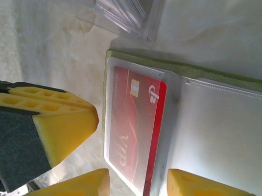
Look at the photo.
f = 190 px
**Give me the fingertip distance to the red card at (138, 118). [centimetres]**
4.5 cm from the fingertips.

